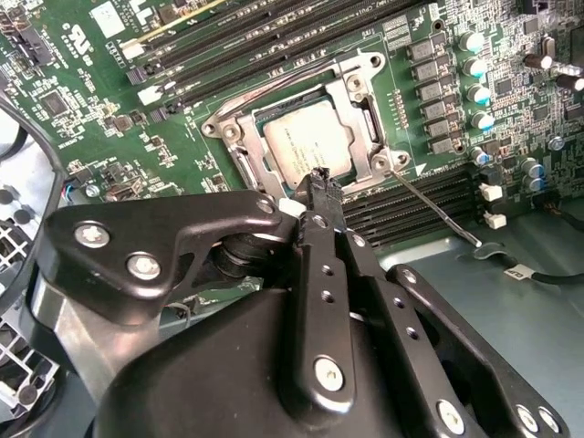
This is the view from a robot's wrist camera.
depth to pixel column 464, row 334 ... 9.7 centimetres.
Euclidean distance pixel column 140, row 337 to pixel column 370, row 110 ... 16.2 centimetres.
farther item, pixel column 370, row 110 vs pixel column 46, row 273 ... Pixel column 370, row 110.
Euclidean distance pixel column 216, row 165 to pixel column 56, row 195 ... 8.8 centimetres.
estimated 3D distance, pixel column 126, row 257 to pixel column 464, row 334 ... 8.7 centimetres.
